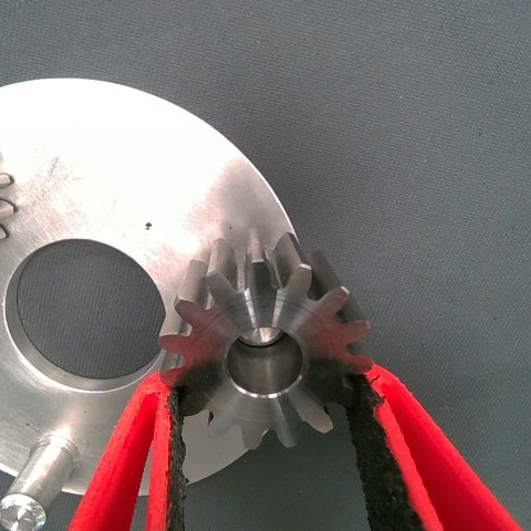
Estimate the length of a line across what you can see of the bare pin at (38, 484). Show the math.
Physical size ~ 1.3 cm
Endpoints: (19, 473), (56, 495)
Apparent size = sqrt((56 - 19)**2 + (495 - 473)**2) = 43 px
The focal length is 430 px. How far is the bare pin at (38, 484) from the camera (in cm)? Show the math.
Distance from the camera = focal length * physical size / apparent size = 430 * 1.3 / 43 = 13.0 cm
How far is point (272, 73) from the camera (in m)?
0.114
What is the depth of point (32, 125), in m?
0.116
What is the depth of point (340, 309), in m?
0.078
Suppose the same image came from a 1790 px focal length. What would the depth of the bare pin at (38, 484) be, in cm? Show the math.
Distance from the camera = focal length * physical size / apparent size = 1790 * 1.3 / 43 = 54.1 cm
